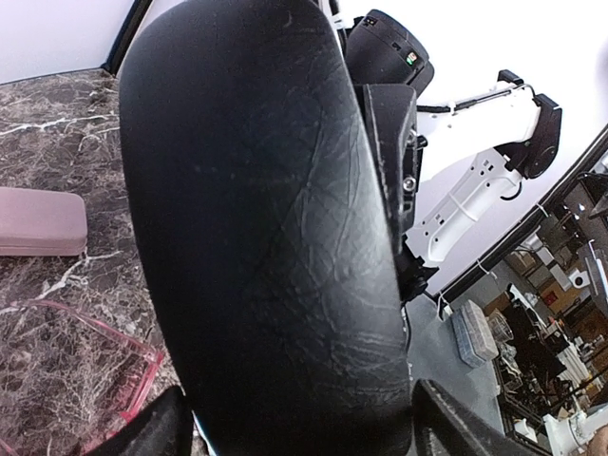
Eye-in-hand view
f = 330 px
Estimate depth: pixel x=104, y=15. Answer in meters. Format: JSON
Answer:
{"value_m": 0.510}
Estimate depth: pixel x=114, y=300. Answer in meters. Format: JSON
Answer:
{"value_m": 0.291}
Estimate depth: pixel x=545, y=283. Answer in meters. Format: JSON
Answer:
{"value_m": 4.669}
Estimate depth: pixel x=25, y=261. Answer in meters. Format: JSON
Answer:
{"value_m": 0.245}
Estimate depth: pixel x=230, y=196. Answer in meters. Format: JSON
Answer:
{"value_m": 0.064}
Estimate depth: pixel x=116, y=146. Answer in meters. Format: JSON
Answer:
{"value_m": 0.454}
